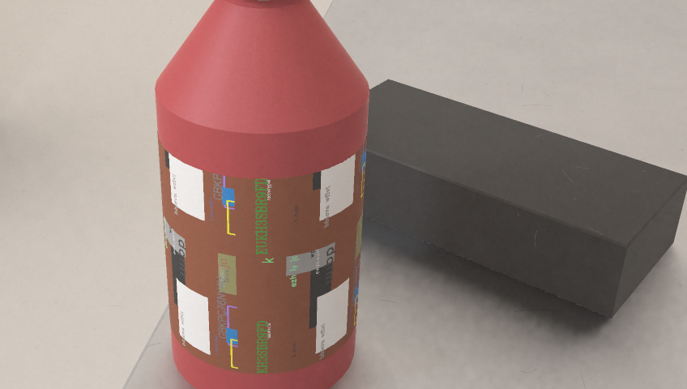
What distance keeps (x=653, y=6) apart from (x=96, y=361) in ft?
3.346

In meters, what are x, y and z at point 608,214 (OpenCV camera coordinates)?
(0.106, 0.008, 0.392)

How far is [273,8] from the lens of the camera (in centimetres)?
28.9

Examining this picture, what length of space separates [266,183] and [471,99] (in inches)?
11.51

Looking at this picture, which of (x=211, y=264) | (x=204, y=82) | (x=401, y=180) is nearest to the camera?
(x=204, y=82)

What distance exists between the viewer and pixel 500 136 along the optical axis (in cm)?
44.8

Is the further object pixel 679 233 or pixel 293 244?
pixel 679 233

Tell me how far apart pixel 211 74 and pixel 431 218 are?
0.534 feet

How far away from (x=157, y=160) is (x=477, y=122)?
1591 millimetres

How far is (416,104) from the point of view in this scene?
0.474 m

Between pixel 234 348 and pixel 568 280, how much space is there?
145mm

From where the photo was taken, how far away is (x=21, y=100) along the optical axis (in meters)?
2.202

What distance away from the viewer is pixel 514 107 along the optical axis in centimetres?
55.8

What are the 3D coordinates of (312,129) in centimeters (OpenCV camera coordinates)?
(-0.9, -1.9, 29.0)

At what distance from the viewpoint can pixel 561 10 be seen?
2.299ft

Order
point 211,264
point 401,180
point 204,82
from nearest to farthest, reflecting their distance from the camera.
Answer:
point 204,82 → point 211,264 → point 401,180

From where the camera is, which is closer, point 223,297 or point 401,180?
point 223,297

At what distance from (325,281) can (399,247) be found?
0.366 ft

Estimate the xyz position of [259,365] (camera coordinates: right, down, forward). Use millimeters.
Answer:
(-28, 58, 330)

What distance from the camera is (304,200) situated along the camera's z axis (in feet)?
0.989

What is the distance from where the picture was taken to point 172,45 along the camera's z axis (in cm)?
250.8

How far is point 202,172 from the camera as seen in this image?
0.297 meters

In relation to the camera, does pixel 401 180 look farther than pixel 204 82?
Yes
